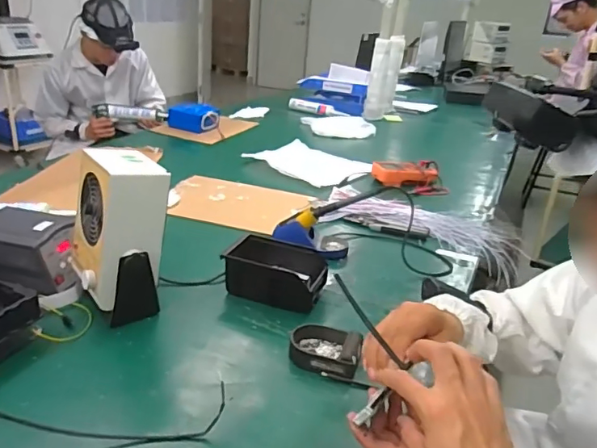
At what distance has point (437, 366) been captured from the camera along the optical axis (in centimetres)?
45.9

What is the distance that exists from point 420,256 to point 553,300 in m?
0.375

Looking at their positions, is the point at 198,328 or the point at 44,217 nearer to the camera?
the point at 198,328

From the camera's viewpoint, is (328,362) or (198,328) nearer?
(328,362)

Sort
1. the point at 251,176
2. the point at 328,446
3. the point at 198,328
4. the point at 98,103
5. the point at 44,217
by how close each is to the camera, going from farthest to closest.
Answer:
the point at 98,103, the point at 251,176, the point at 44,217, the point at 198,328, the point at 328,446

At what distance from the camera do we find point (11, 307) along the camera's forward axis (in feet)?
2.238

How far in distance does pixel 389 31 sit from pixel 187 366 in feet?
6.155

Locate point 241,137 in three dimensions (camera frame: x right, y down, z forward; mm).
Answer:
(-212, -317, 1814)

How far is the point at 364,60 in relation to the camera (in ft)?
8.909

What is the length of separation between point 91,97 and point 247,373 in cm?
166.2

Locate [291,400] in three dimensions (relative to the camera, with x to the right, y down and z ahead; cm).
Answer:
(-1.1, 23.0, 66.3)

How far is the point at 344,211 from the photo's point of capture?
1232 millimetres

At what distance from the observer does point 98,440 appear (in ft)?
1.877

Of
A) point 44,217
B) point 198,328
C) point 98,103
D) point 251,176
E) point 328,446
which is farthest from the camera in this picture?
point 98,103

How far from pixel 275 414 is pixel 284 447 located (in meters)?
0.052

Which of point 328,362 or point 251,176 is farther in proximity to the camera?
point 251,176

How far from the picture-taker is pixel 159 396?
2.132 feet

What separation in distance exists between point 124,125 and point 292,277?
61.02 inches

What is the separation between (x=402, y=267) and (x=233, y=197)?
47.0 cm

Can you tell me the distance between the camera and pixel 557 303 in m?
0.706

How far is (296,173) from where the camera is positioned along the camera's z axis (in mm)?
1478

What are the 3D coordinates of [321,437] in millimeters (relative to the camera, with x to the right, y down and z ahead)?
(26, 254, 611)

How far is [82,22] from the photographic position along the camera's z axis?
178.9 centimetres
